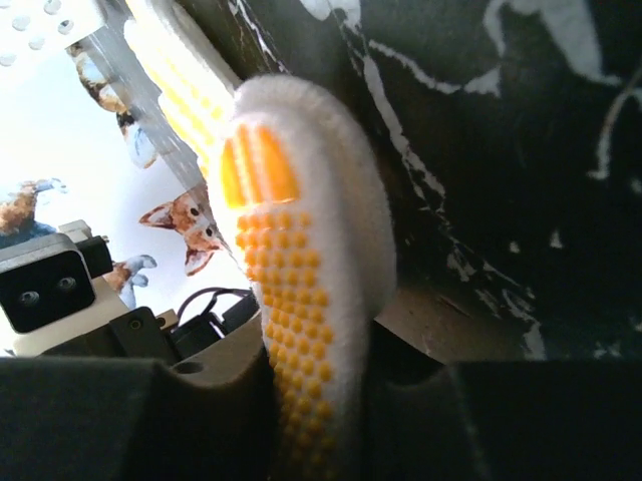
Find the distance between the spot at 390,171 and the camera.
77mm
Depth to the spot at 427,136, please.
61mm
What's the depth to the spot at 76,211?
671mm
